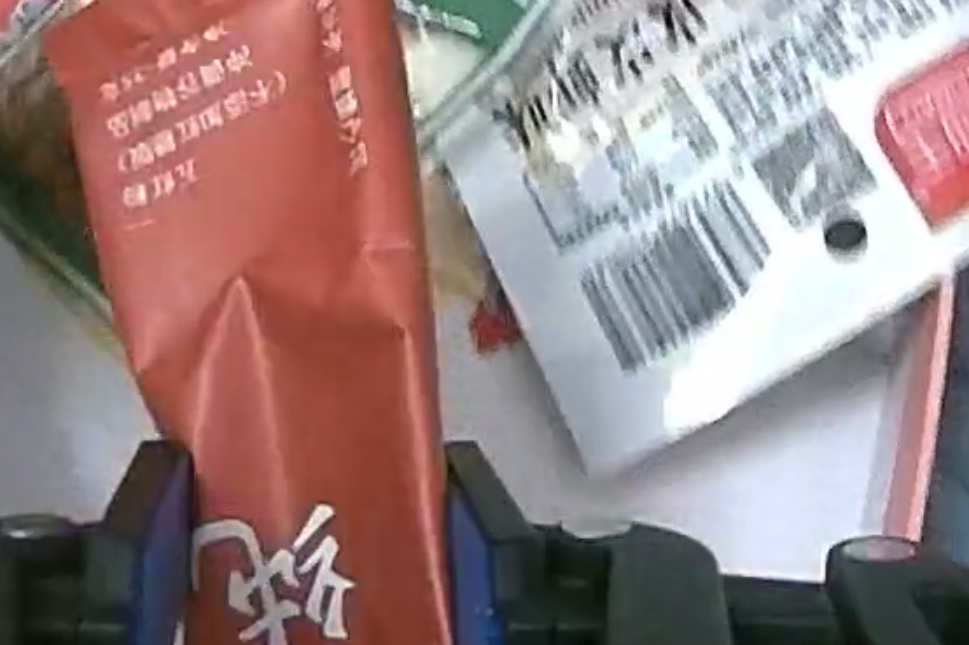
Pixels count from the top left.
Prompt: How far into the scene is the red packet at (237, 86), counting from the camera?
Response: 5.3 in.

Prompt: Give the 3D distance separating the red packet at (237, 86) and the barcode at (663, 291).
Response: 4.2 in.

Prompt: Estimate the physical length of the barcode at (663, 291) from the picture.
Response: 1.2 in.

